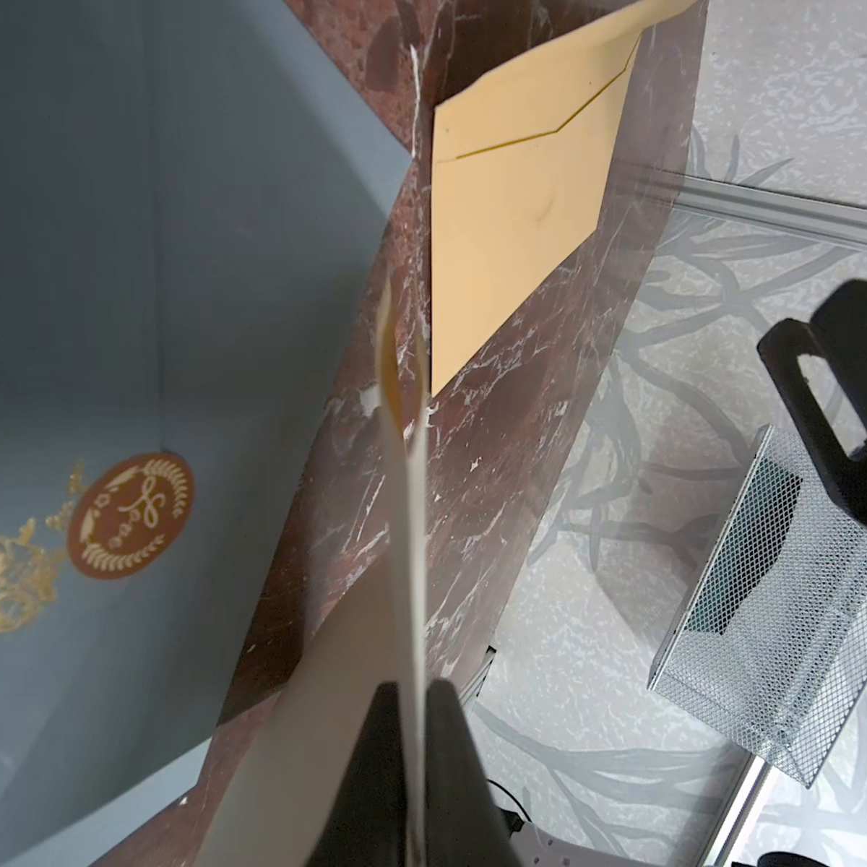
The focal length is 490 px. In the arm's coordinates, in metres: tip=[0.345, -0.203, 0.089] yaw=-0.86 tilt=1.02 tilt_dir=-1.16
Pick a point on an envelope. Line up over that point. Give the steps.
Envelope: at (528, 131)
Going straight down, the gripper lands at: (173, 532)
Error right in the picture ≈ 0.199 m
Error up in the picture ≈ 0.052 m
Picture right, in the arm's axes = (cos(yaw), sin(yaw)) = (cos(-0.86), sin(-0.86)) = (0.652, -0.758)
Picture up, in the arm's axes = (-sin(yaw), cos(yaw)) = (0.758, 0.652)
Move = error right × picture right + error up × picture up = 0.199 × (0.652, -0.758) + 0.052 × (0.758, 0.652) = (0.169, -0.117) m
New position = tip + move = (0.345, -0.203) + (0.169, -0.117) = (0.514, -0.320) m
Length of the move = √(0.169² + (-0.117)²) = 0.206 m
Already lined up (within 0.02 m)? 0.206 ≥ 0.02, so no
